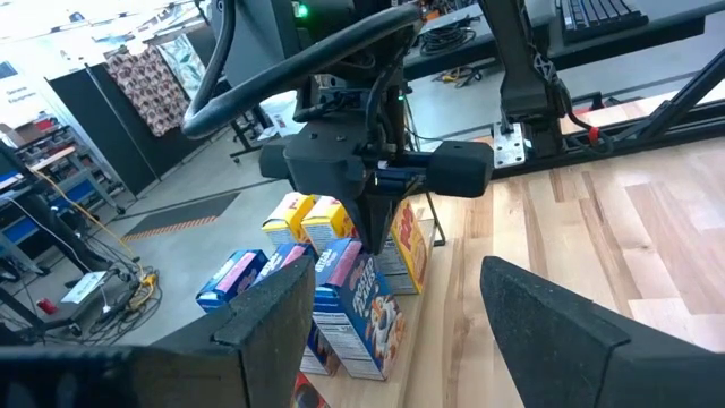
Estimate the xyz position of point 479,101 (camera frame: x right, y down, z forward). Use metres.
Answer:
(1.020, -0.949, 3.274)

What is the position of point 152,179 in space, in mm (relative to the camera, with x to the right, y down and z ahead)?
(-2994, -391, 5114)

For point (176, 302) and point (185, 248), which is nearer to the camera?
point (176, 302)

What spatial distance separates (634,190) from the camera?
485mm

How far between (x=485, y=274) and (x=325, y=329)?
0.246m

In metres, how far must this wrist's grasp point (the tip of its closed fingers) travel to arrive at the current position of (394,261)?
0.292

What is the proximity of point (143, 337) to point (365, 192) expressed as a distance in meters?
2.466

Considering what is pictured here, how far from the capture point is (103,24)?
4.743 metres

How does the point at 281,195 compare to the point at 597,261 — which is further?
the point at 281,195

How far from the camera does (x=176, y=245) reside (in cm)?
319.8

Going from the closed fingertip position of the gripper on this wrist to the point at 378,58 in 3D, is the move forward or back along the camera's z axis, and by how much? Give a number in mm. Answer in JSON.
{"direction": "forward", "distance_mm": 135}

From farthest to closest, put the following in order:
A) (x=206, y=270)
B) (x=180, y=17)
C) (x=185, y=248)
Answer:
(x=180, y=17)
(x=185, y=248)
(x=206, y=270)

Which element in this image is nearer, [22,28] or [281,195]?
[281,195]

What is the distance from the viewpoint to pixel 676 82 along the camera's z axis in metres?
2.326

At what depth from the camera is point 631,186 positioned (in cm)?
49.6

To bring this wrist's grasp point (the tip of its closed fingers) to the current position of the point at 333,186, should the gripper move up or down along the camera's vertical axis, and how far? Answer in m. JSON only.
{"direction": "up", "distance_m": 0.032}

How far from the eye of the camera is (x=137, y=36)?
503.8cm

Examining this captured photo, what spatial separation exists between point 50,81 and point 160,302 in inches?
136.39

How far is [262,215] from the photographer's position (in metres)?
3.028

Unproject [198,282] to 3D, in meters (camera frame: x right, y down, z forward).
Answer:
(-1.141, 0.515, 2.498)

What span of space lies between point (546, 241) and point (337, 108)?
13.90 inches

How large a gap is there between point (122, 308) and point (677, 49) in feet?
14.581

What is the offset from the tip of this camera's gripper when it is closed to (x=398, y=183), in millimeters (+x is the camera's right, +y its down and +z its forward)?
(15, -38, 171)

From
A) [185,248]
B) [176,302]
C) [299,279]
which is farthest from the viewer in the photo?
[185,248]

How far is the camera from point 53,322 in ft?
8.166

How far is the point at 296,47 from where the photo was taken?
189mm

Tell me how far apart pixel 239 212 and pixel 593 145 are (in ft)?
10.125
